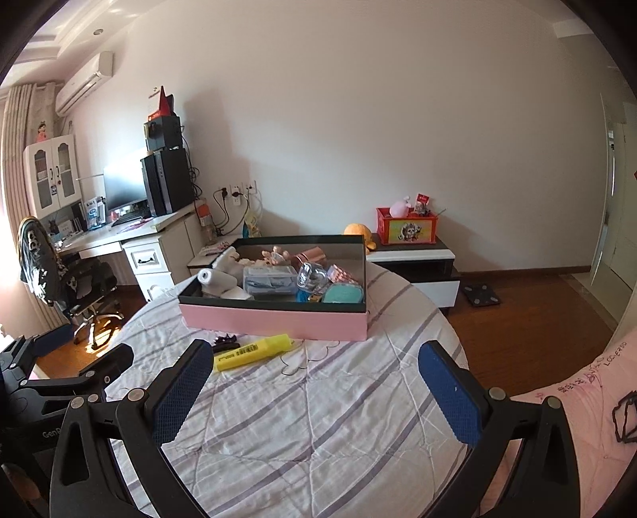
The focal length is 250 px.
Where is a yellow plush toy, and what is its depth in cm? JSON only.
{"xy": [352, 227], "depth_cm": 127.2}
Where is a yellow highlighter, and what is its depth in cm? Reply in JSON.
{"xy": [266, 348], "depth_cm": 29.6}
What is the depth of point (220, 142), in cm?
130.4
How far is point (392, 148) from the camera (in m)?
1.277
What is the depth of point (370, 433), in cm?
19.4
